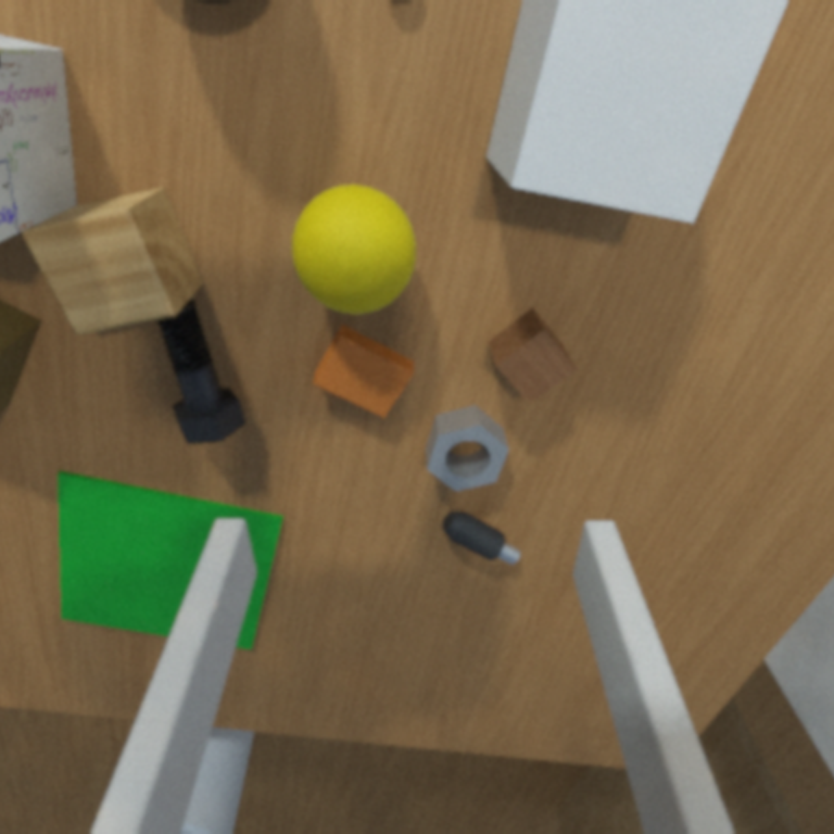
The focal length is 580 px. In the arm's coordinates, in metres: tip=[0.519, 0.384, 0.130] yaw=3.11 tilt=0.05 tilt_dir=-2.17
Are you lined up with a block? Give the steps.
Block: pixel (363, 372)
Going straight down, the gripper lands at: (406, 292)
Gap right in the image: about -0.018 m
Gap up in the image: about -0.030 m
Image right, in the arm's axes = (cos(yaw), sin(yaw)) = (cos(3.11), sin(3.11)) = (-1.000, 0.032)
Image up, in the arm's axes = (-sin(yaw), cos(yaw)) = (-0.032, -1.000)
Move = gap right * image right + gap up * image up = -0.018 * (-1.000, 0.032) + (-0.030) * (-0.032, -1.000) = (0.019, 0.029) m
Target = tip + move = (0.519, 0.384) + (0.019, 0.029) = (0.538, 0.413) m
Length of the move = sqrt(0.019^2 + 0.029^2) = 0.035 m
Lined up (within 0.02 m)? 0.035 >= 0.02, so no
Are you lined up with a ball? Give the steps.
Ball: pixel (355, 248)
Going straight down, the gripper lands at: (406, 292)
Gap right in the image: about -0.017 m
Gap up in the image: about 0.028 m
Image right, in the arm's axes = (cos(yaw), sin(yaw)) = (cos(3.11), sin(3.11)) = (-1.000, 0.032)
Image up, in the arm's axes = (-sin(yaw), cos(yaw)) = (-0.032, -1.000)
Move = gap right * image right + gap up * image up = -0.017 * (-1.000, 0.032) + 0.028 * (-0.032, -1.000) = (0.016, -0.029) m
Target = tip + move = (0.519, 0.384) + (0.016, -0.029) = (0.535, 0.355) m
Length of the move = sqrt(0.016^2 + (-0.029)^2) = 0.033 m
Lined up (within 0.02 m)? 0.033 >= 0.02, so no
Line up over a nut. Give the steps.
Nut: pixel (470, 463)
Going straight down, the gripper lands at: (406, 292)
Gap right in the image: about 0.030 m
Gap up in the image: about -0.080 m
Image right, in the arm's axes = (cos(yaw), sin(yaw)) = (cos(3.11), sin(3.11)) = (-1.000, 0.032)
Image up, in the arm's axes = (-sin(yaw), cos(yaw)) = (-0.032, -1.000)
Move = gap right * image right + gap up * image up = 0.030 * (-1.000, 0.032) + (-0.080) * (-0.032, -1.000) = (-0.027, 0.081) m
Target = tip + move = (0.519, 0.384) + (-0.027, 0.081) = (0.492, 0.465) m
Length of the move = sqrt((-0.027)^2 + 0.081^2) = 0.085 m
Lined up before moving (within 0.02 m)? 0.085 >= 0.02, so no
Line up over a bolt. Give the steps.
Bolt: pixel (198, 381)
Going straight down, the gripper lands at: (406, 292)
Gap right in the image: about -0.082 m
Gap up in the image: about -0.030 m
Image right, in the arm's axes = (cos(yaw), sin(yaw)) = (cos(3.11), sin(3.11)) = (-1.000, 0.032)
Image up, in the arm's axes = (-sin(yaw), cos(yaw)) = (-0.032, -1.000)
Move = gap right * image right + gap up * image up = -0.082 * (-1.000, 0.032) + (-0.030) * (-0.032, -1.000) = (0.083, 0.027) m
Target = tip + move = (0.519, 0.384) + (0.083, 0.027) = (0.602, 0.411) m
Length of the move = sqrt(0.083^2 + 0.027^2) = 0.087 m
Lined up before moving (within 0.02 m)? 0.087 >= 0.02, so no
